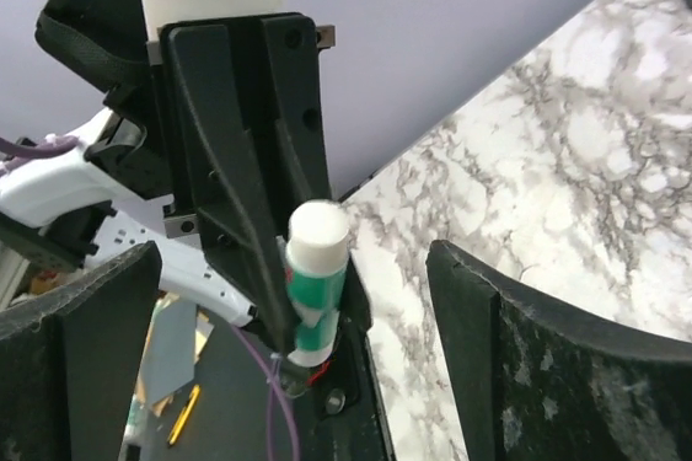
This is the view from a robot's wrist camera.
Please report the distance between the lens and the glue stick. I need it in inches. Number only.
5.5
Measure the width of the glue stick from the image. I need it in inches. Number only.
0.7
